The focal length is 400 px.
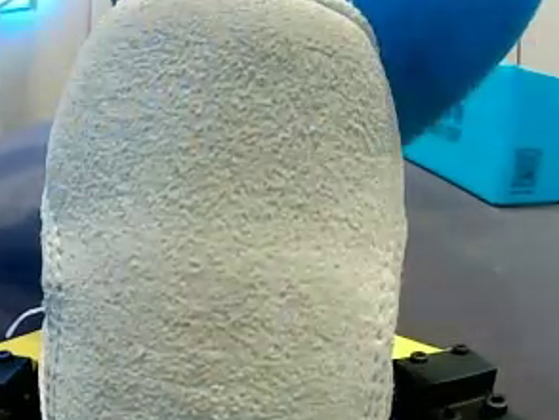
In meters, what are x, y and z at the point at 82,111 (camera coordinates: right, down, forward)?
(-0.031, -0.015, 0.056)

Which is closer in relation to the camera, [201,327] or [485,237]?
[201,327]

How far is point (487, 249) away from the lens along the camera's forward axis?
0.28m

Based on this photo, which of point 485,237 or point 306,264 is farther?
point 485,237

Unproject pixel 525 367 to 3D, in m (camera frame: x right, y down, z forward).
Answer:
(0.118, 0.074, 0.153)

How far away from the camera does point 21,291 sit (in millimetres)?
180

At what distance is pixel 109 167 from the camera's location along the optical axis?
0.06 metres

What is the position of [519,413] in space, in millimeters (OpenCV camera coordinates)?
(101, 83, 127)

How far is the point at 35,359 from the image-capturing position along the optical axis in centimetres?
7.4

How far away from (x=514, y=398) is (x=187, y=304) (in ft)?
0.51

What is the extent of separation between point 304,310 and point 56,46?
6.579ft

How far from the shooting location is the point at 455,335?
181 mm

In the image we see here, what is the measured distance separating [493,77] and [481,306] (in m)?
0.27

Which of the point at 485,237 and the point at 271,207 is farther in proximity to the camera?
the point at 485,237

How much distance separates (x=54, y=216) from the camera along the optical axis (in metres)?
0.06

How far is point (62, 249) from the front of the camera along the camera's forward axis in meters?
0.06

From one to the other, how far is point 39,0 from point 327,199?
2.05m

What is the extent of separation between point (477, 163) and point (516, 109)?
0.08 meters

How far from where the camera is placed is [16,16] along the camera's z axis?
1436 mm

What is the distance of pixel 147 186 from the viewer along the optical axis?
54 mm

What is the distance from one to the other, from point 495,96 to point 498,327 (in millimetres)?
269
